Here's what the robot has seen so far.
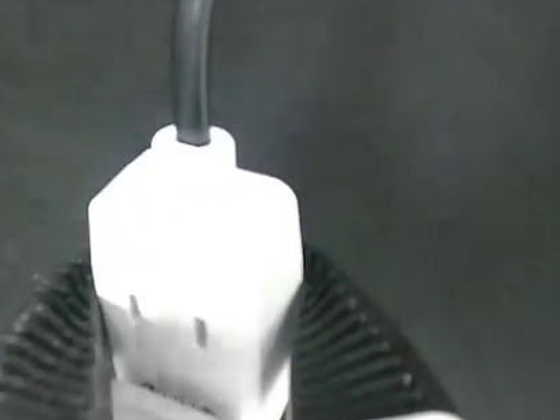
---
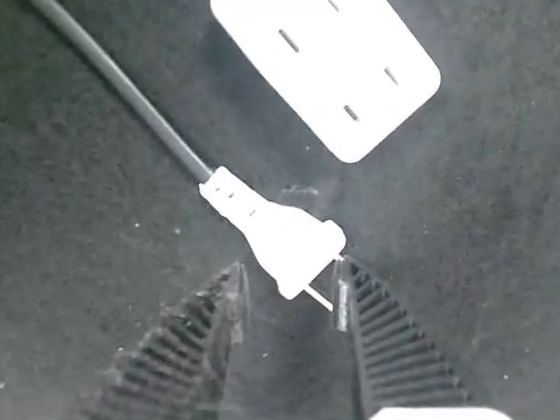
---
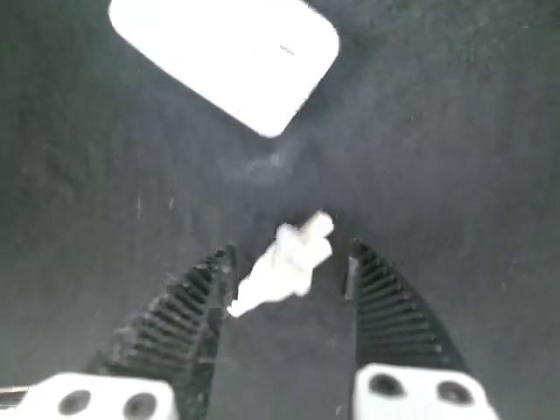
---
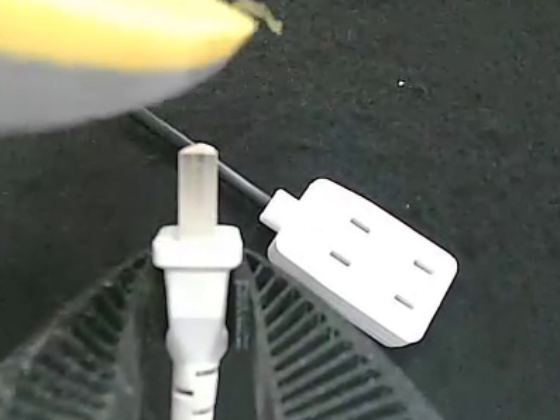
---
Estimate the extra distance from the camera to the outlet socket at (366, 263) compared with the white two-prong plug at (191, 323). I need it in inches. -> 2.6
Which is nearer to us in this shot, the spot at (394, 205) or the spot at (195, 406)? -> spot at (195, 406)
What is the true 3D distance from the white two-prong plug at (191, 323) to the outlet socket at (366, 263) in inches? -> 3.0
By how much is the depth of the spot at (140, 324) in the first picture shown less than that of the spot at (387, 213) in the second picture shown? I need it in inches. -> 1.3
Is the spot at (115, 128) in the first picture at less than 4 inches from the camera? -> nope
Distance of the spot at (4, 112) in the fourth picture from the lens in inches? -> 2.8
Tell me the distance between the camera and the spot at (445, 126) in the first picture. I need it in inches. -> 5.8
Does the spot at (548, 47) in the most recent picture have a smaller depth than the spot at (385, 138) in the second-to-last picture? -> nope
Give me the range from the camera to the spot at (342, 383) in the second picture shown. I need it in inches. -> 6.1
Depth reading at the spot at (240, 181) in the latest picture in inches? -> 7.8
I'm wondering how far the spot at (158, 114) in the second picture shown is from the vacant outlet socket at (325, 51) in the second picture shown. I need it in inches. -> 1.8
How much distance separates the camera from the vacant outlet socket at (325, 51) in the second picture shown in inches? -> 4.2
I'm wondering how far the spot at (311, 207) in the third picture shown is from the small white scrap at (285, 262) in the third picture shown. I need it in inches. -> 0.8
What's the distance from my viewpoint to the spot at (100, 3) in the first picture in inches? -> 4.9
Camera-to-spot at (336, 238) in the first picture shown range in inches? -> 6.2
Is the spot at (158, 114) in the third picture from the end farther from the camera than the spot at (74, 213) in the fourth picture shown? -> nope
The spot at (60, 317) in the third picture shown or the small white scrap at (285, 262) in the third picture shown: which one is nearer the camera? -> small white scrap at (285, 262) in the third picture shown
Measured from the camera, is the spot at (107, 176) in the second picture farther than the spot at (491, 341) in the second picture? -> nope
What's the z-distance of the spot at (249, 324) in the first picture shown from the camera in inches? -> 4.1
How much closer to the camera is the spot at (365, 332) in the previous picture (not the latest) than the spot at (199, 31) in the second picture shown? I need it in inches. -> 1.1
